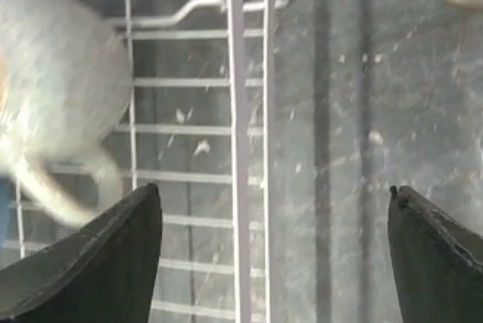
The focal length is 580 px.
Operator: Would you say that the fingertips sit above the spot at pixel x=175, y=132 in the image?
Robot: no
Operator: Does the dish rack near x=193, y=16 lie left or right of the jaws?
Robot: left
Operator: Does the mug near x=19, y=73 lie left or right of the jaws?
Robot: left
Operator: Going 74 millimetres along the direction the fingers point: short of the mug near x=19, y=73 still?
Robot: yes
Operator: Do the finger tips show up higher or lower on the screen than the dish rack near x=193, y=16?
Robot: lower
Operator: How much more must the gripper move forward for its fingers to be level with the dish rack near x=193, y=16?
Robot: 21.0 centimetres
